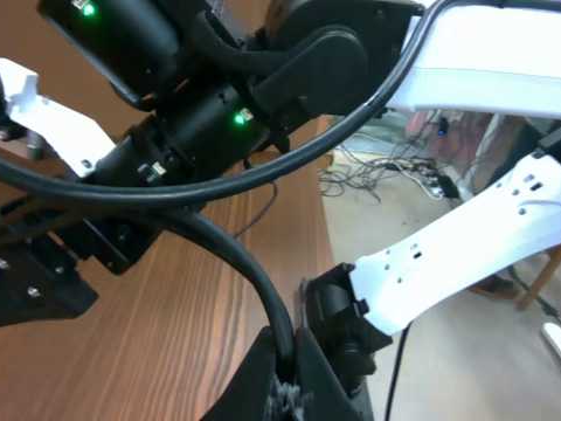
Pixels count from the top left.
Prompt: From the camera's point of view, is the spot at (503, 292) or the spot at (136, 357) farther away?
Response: the spot at (503, 292)

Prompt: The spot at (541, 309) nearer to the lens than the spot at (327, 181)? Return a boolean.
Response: true

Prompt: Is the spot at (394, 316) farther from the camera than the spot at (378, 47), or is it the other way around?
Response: the spot at (394, 316)

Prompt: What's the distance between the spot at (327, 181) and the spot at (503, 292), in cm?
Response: about 109 centimeters

